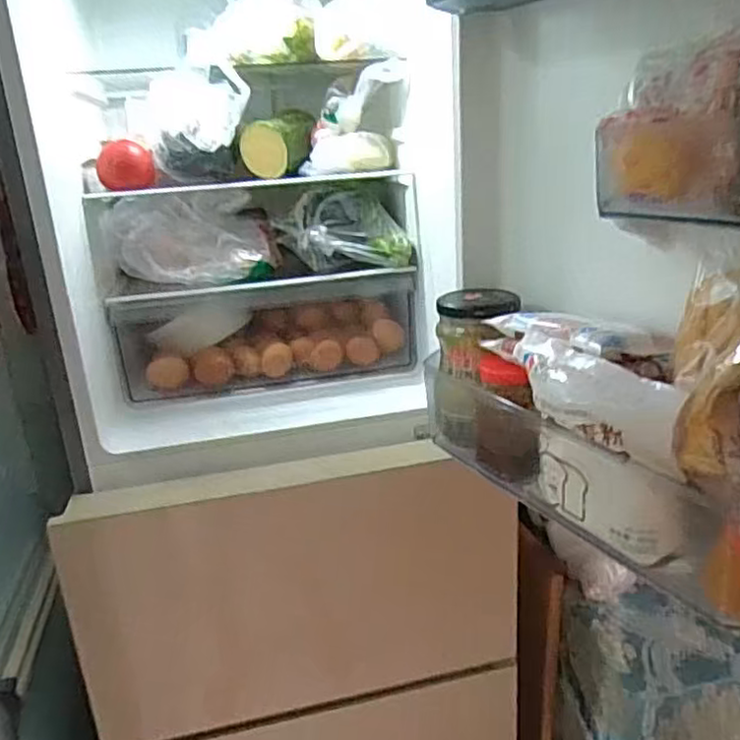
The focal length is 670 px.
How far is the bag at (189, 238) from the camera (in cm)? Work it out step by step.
Edge pixels: (105, 244), (269, 236)
True span ~ 24.1 cm
Apparent span = sqrt((269 - 105)**2 + (244 - 236)**2) = 164 px
Depth = focal length * true span / apparent span = 670 * 24.1 / 164 = 98.5 cm
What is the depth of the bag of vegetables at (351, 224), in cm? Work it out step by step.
Edge pixels: (278, 240), (405, 231)
True span ~ 18.9 cm
Apparent span = sqrt((405 - 278)**2 + (240 - 231)**2) = 127 px
Depth = focal length * true span / apparent span = 670 * 18.9 / 127 = 99.7 cm
